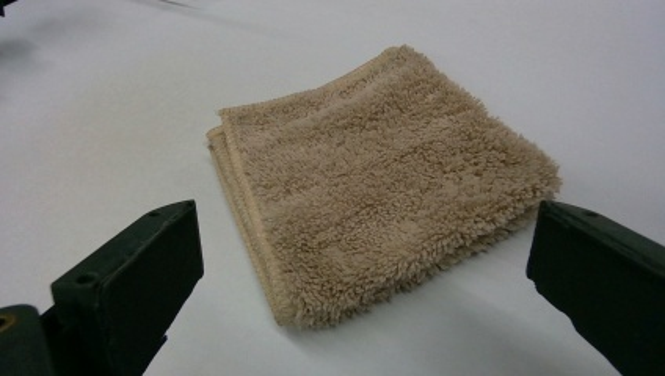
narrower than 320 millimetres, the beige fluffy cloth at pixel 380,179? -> yes
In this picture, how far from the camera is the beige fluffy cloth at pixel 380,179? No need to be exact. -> 153 millimetres
